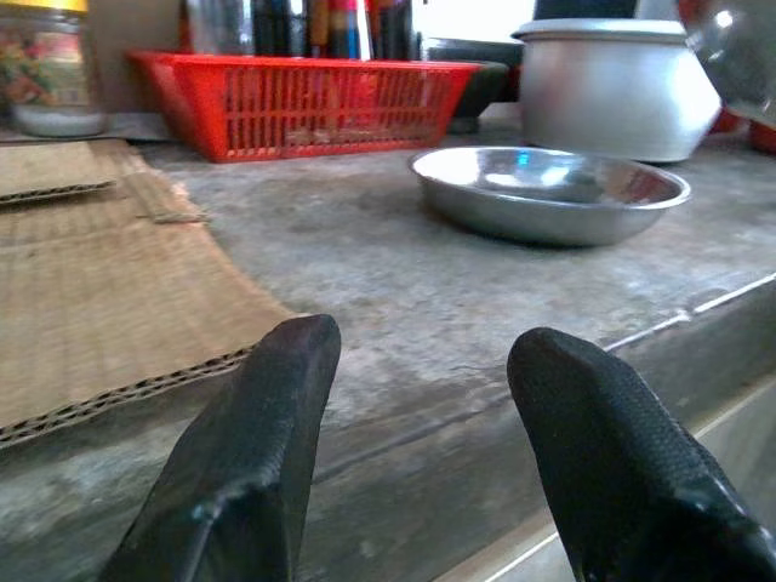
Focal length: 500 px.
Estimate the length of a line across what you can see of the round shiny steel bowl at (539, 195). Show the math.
True span ~ 12.7 cm
Endpoints: (421, 181), (664, 211)
Span in pixels = sqrt((664 - 421)**2 + (211 - 181)**2) = 245 px
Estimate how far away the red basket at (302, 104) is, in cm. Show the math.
True span ~ 8.5 cm
Endpoints: (301, 156), (304, 60)
Span in pixels = sqrt((304 - 301)**2 + (156 - 60)**2) = 96 px
Distance from the camera = focal length * true span / span in pixels = 500 * 8.5 / 96 = 44.3 cm
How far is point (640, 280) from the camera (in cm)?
23.7
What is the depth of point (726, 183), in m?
0.45
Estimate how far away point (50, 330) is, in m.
0.16
